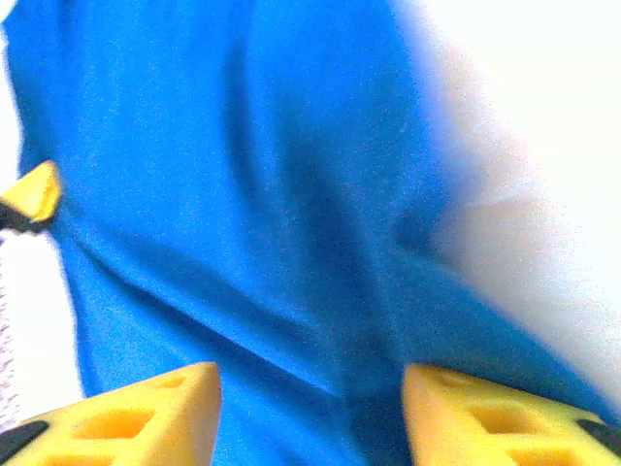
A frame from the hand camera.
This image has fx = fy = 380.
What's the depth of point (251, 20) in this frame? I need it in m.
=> Its depth is about 0.13 m.
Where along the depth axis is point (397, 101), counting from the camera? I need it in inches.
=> Approximately 4 in.
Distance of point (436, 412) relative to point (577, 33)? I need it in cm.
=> About 7 cm, straight-line.
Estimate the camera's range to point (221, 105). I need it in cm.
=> It's about 15 cm away.
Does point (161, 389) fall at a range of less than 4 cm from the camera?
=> no
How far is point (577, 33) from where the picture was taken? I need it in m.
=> I'd say 0.07 m.
